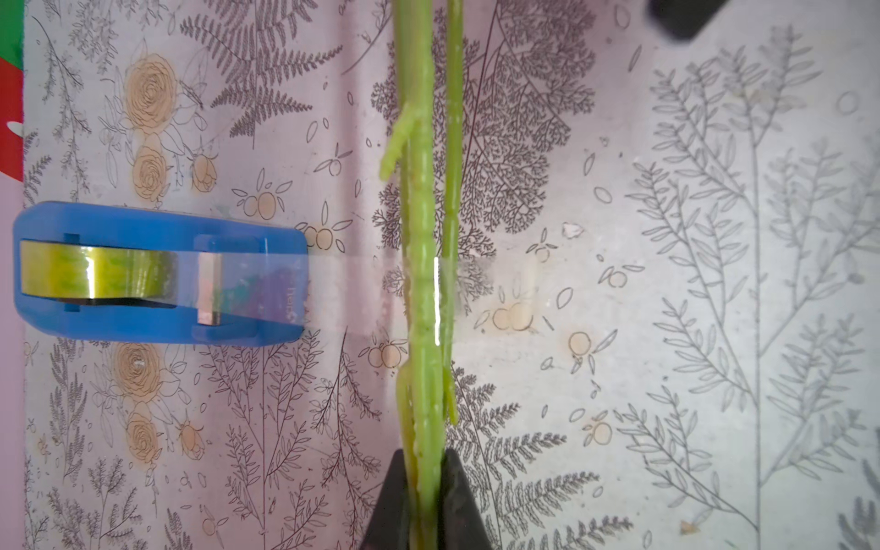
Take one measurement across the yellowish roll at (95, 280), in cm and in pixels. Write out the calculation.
True size ≈ 1.8 cm
Edge pixels: (94, 298), (98, 247)
Apparent size = √((98 - 94)² + (298 - 247)²) = 51 px
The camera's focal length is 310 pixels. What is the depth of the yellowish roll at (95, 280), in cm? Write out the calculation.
Distance from the camera = focal length × true size / apparent size = 310 × 1.8 / 51 = 10.9 cm
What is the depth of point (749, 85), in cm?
10.1
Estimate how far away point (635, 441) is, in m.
0.114
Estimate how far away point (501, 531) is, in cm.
12.8
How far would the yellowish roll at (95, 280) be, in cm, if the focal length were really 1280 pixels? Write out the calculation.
Distance from the camera = focal length × true size / apparent size = 1280 × 1.8 / 51 = 45.2 cm
